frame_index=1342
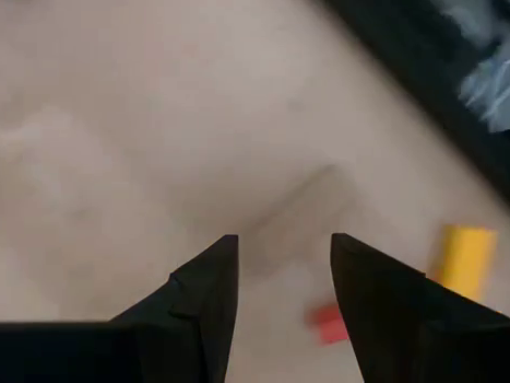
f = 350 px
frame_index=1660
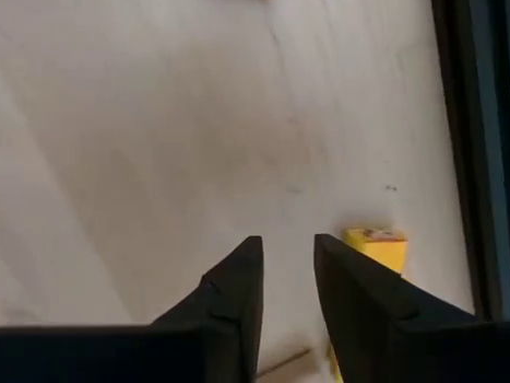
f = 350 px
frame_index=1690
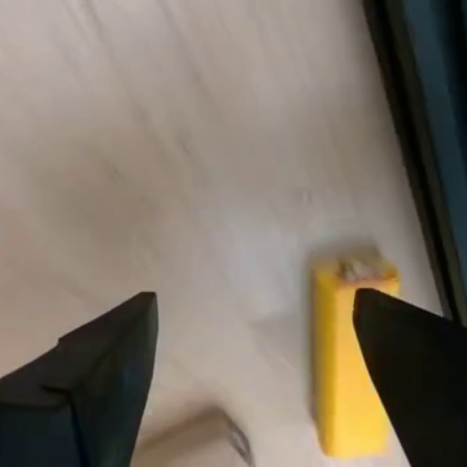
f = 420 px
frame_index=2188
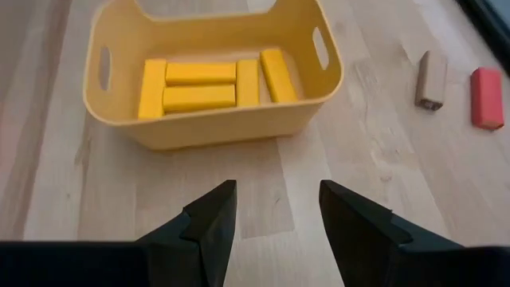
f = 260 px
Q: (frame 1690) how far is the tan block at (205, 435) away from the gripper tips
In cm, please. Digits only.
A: 7.6
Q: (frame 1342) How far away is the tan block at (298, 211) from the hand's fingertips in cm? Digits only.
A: 11.2
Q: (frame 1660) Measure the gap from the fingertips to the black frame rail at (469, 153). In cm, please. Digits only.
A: 9.4
